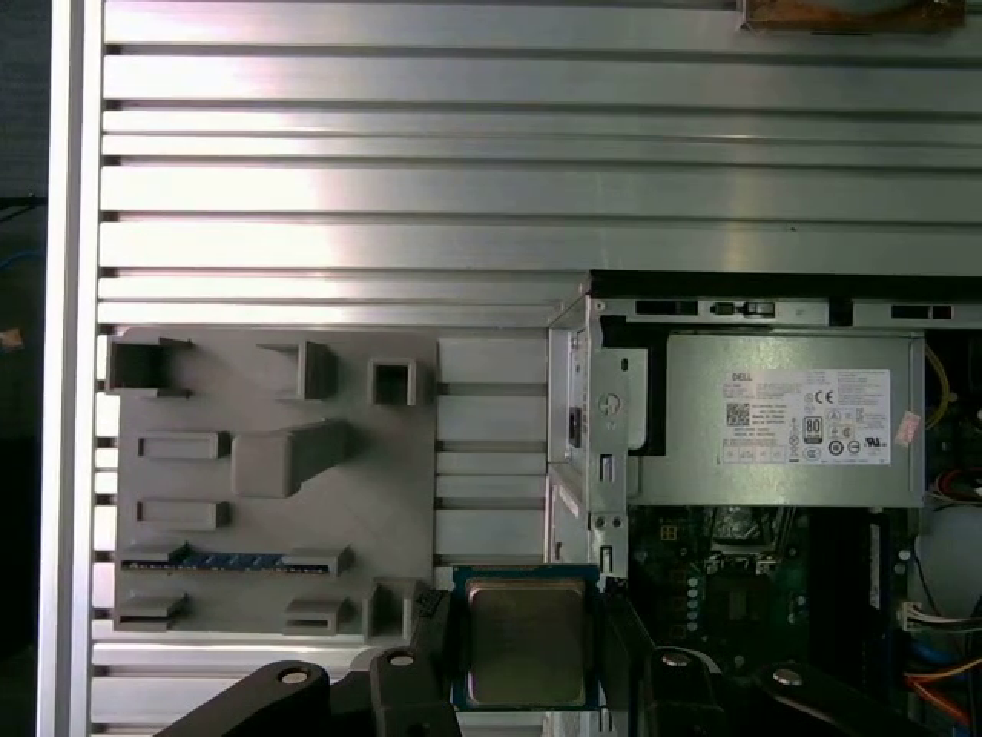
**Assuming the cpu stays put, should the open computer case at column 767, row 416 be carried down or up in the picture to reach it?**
down

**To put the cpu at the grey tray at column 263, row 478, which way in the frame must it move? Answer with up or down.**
up

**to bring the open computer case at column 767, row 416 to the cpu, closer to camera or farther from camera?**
closer

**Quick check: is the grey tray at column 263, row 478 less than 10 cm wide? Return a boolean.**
false

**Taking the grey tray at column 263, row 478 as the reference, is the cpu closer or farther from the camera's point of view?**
closer

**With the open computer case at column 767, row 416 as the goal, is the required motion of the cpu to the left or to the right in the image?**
right

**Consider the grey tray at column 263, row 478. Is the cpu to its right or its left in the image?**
right

